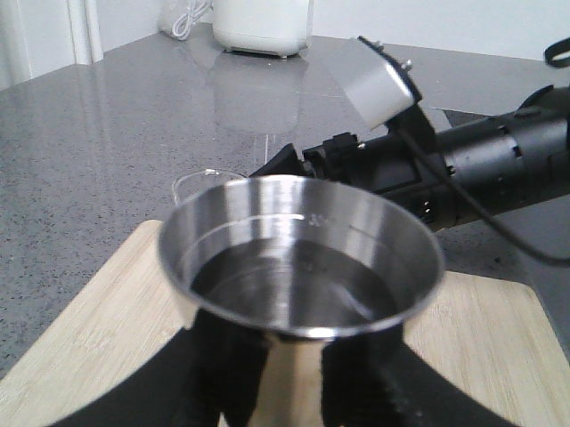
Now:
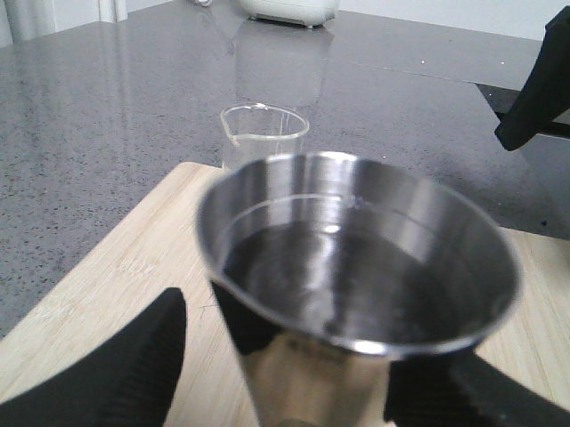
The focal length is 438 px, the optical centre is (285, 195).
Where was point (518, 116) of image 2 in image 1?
moved
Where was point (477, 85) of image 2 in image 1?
[444, 112]
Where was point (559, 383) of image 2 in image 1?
out of view
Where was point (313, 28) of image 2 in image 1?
[288, 57]
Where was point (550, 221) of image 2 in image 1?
[503, 257]
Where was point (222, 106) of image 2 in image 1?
[192, 152]
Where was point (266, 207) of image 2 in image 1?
moved
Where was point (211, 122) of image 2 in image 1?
[180, 169]
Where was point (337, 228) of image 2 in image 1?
moved
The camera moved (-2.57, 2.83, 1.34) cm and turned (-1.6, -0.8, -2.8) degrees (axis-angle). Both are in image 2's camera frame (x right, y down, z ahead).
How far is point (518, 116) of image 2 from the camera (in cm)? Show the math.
In image 1: it moved, so can't triangulate
Estimated depth ≈ 26.4 cm
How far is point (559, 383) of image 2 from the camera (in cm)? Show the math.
In image 1: out of view, so can't triangulate
Estimated depth ≈ 18.8 cm
